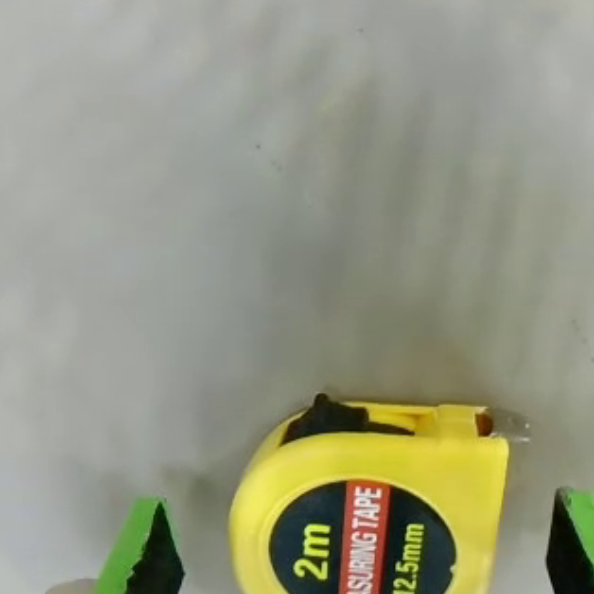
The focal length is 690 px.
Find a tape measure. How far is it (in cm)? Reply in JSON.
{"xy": [369, 528], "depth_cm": 13.4}
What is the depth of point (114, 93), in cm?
13.3
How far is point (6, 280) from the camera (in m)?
0.144
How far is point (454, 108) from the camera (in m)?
0.134
